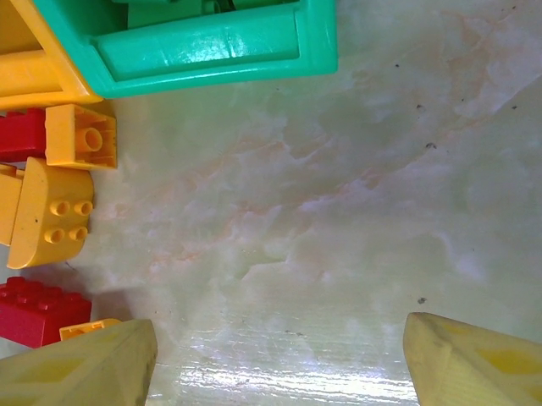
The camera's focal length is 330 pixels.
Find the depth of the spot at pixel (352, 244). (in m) The depth is 0.162 m.
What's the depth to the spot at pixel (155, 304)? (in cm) 19.2 cm, roughly.
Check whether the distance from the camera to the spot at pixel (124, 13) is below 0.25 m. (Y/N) Y
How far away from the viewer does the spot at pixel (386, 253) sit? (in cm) Its depth is about 15.7 cm.
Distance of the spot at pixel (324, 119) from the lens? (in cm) I'd estimate 16.6 cm.
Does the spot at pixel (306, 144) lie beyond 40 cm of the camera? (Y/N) N
